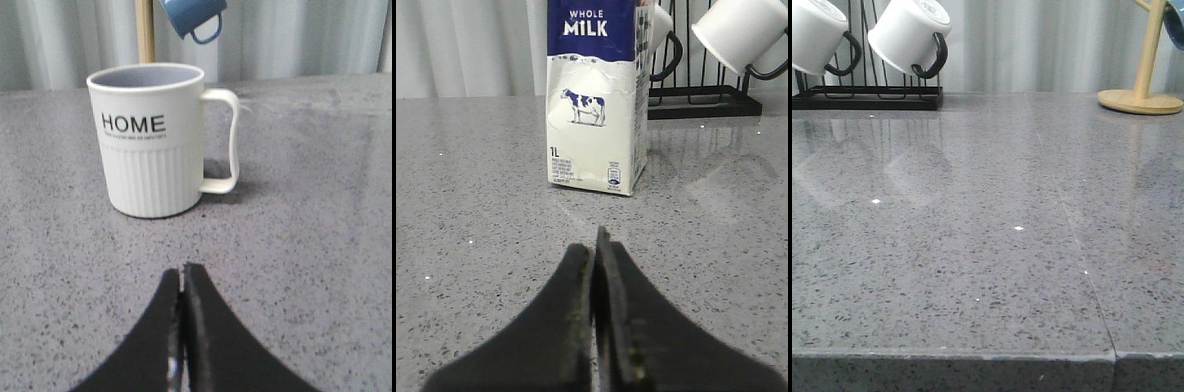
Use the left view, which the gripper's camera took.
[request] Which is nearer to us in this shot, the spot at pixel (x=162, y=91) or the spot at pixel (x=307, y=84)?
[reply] spot at pixel (x=162, y=91)
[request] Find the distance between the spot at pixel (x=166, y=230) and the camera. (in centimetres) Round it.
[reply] 28
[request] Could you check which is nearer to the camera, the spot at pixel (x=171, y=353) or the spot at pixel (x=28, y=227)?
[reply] spot at pixel (x=171, y=353)
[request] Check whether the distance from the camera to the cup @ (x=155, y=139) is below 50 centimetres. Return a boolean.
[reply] true
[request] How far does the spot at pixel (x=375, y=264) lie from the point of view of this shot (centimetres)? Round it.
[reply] 24
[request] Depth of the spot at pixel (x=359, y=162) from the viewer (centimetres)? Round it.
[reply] 37
